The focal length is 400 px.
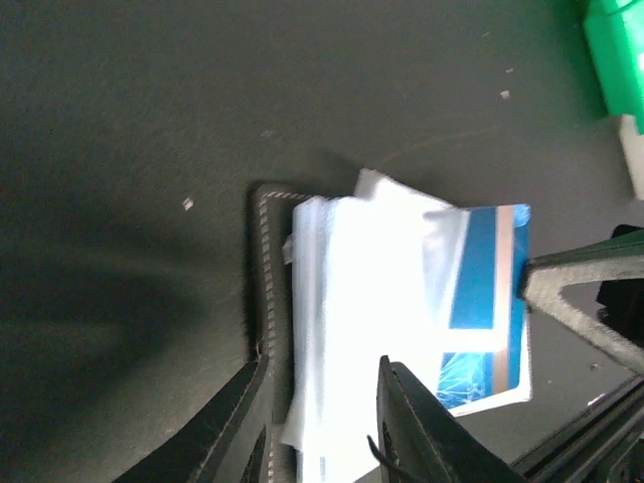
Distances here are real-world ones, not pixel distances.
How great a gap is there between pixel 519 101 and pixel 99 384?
26.7 cm

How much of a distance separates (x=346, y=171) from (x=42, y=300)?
104mm

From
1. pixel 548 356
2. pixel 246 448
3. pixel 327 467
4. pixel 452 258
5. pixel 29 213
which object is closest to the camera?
pixel 246 448

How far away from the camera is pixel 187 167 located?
0.364 ft

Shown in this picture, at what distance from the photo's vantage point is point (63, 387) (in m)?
0.091

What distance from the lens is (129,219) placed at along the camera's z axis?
0.101 m

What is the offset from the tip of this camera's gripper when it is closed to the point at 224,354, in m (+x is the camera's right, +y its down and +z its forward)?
(-0.030, 0.000, 0.022)

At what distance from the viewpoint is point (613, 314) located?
192 millimetres

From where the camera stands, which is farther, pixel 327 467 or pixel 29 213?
pixel 327 467

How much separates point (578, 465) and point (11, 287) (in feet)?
1.284

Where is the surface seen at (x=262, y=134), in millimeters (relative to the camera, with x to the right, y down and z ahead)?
(-20, -36, 127)

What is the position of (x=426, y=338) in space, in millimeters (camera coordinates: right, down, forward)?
(41, 37, 156)

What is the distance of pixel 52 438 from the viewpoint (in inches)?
3.55

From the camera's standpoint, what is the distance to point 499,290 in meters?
0.168

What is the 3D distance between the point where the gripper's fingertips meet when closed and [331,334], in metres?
0.028

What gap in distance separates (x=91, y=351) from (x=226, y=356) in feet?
0.121

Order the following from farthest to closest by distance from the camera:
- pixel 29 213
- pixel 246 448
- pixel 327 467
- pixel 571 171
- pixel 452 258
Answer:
pixel 571 171 → pixel 452 258 → pixel 327 467 → pixel 29 213 → pixel 246 448

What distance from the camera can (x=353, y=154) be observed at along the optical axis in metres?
0.153

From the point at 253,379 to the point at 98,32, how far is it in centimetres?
9.2

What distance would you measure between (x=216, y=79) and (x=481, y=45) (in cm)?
16.9

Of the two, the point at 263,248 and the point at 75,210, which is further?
the point at 263,248

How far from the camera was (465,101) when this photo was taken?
0.679 ft

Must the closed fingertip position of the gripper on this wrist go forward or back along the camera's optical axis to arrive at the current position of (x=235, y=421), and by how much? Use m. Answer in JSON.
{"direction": "back", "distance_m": 0.033}

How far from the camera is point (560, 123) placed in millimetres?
293

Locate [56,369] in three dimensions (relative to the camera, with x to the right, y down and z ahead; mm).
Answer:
(-62, 29, 91)

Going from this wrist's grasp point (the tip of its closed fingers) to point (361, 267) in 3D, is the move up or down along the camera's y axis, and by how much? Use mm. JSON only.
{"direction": "up", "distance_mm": 26}

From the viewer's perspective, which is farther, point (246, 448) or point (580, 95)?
point (580, 95)
